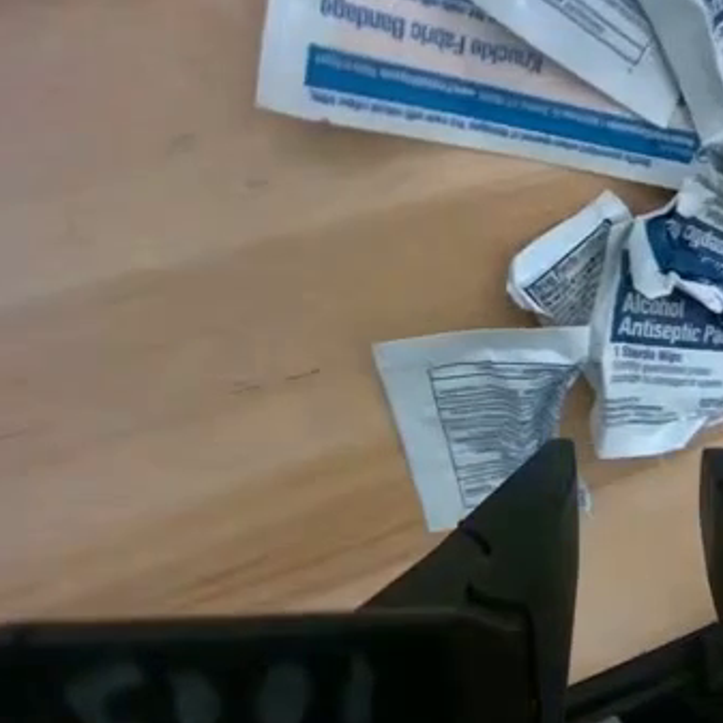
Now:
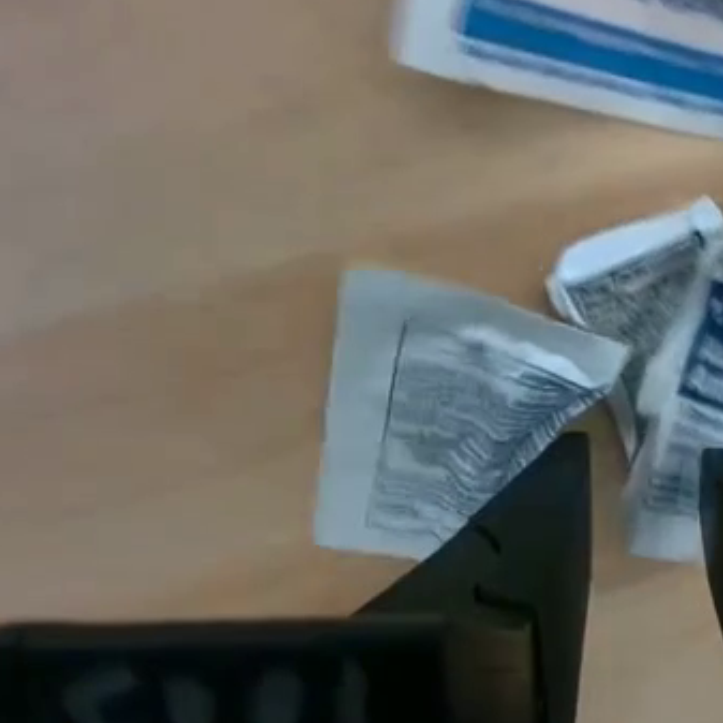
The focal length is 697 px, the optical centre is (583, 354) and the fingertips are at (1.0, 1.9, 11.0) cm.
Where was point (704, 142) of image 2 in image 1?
[522, 164]
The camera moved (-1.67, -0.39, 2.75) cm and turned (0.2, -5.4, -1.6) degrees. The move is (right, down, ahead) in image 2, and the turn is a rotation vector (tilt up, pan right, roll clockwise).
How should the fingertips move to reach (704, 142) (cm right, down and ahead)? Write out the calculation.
Match in image 1: (522, 164)
Lens distortion: small
Without the rotation = (522, 164) rotated by (-0.2, 5.4, 1.6) degrees = (593, 167)
Disparity in x = 593 − 704 = -111 px
Pixels from centre = 593 − 583 = 10 px
Depth = (focal length × move right − pixels from centre × move ahead) ÷ disparity = (697 × (-1.67) − 10 × 2.75) ÷ (-111) = (-1163.99 − 27.5) ÷ (-111) = -1191.49 ÷ (-111) = 10.7 cm
Right of the camera = (x − centre x) × depth ÷ focal length = (704 − 583) × 10.7 ÷ 697 = 1.9 cm
Down from the camera = (y − centre y) × depth ÷ focal length = (142 − 354) × 10.7 ÷ 697 = -3.3 cm
Offset = (right, down, depth) − fingertips = (1.9, -3.3, 10.7) − (1.0, 1.9, 11.0) = (0.9, -5.2, -0.3) cm
Is that point where the fingertips would close? no
